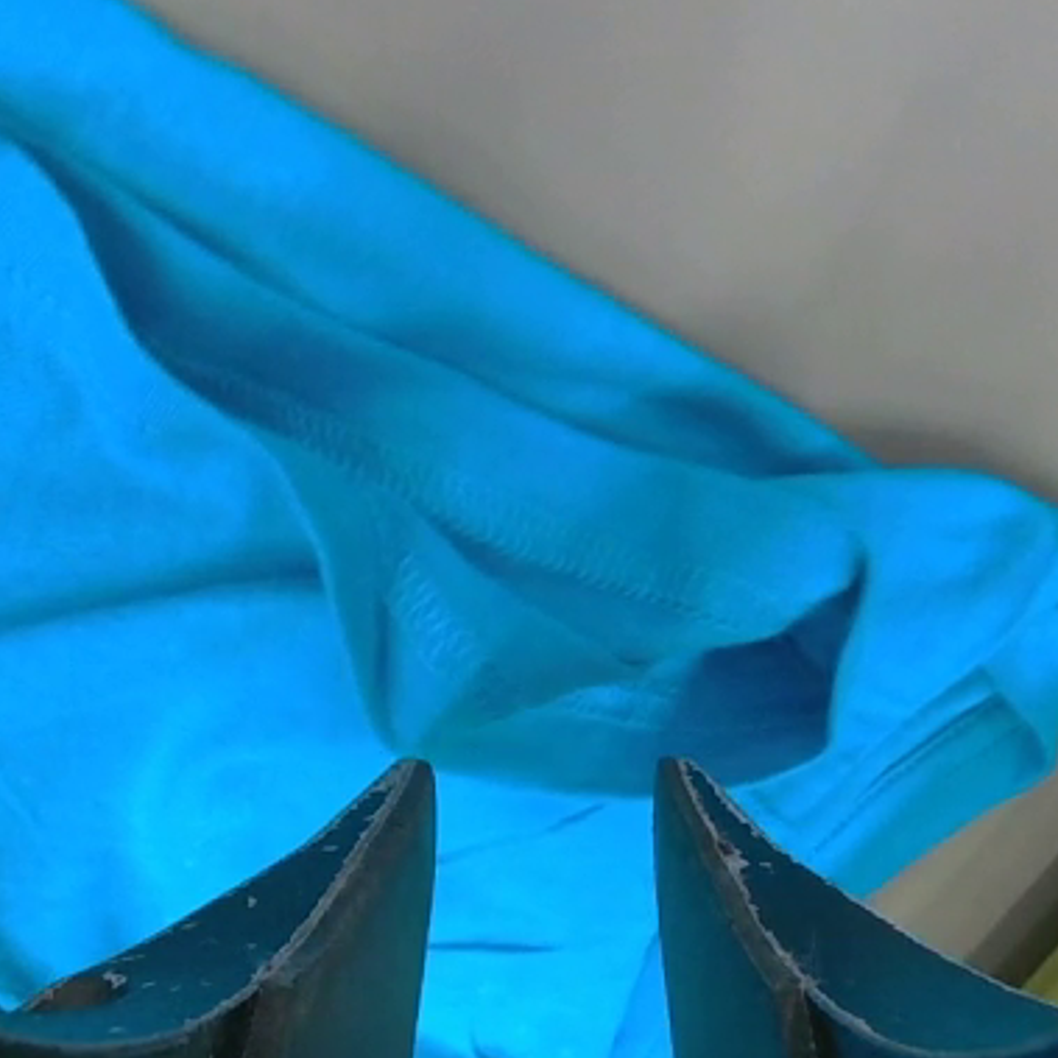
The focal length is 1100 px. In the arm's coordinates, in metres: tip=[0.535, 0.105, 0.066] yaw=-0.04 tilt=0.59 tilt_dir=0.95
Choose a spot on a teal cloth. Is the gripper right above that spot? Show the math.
Teal cloth: pixel (152, 473)
Spot straight below the gripper: (498, 715)
Error right in the image: about -0.045 m
Error up in the image: about 0.038 m
Image right, in the arm's axes = (cos(yaw), sin(yaw)) = (cos(-0.04), sin(-0.04)) = (0.999, -0.040)
Image up, in the arm's axes = (-sin(yaw), cos(yaw)) = (0.040, 0.999)
Move = error right * image right + error up * image up = -0.045 * (0.999, -0.040) + 0.038 * (0.040, 0.999) = (-0.043, 0.040) m
Target = tip + move = (0.535, 0.105) + (-0.043, 0.040) = (0.492, 0.145) m
Distance to move = sqrt((-0.043)^2 + 0.040^2) = 0.059 m
Lined up (within 0.02 m)? 0.059 >= 0.02, so no
